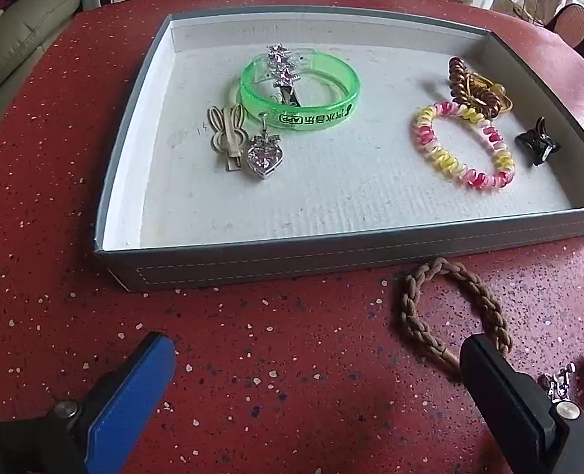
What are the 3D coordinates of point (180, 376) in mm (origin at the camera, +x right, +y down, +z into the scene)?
(-44, 54, 124)

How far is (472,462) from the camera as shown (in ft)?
0.347

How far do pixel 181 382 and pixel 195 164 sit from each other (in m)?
0.109

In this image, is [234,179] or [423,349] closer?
[423,349]

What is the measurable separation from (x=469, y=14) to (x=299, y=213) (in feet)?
1.402

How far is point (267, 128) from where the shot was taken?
0.190 metres

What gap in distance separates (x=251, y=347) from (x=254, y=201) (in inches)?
2.71

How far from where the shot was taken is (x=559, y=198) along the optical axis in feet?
0.596

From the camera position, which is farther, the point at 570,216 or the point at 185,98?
the point at 185,98

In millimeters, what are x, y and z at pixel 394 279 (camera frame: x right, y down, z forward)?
(45, 19, 149)

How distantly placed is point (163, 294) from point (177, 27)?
0.207 meters

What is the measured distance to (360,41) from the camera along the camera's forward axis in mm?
257

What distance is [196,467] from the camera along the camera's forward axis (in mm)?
105

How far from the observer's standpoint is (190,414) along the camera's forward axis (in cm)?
11.6

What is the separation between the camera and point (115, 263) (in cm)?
11.5

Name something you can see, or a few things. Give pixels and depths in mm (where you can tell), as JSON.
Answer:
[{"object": "tray", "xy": [369, 245], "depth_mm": 127}, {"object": "green bangle", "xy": [308, 91]}, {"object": "beaded bracelet", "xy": [462, 144]}]

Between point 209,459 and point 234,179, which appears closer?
point 209,459

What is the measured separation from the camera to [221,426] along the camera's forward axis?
114 mm
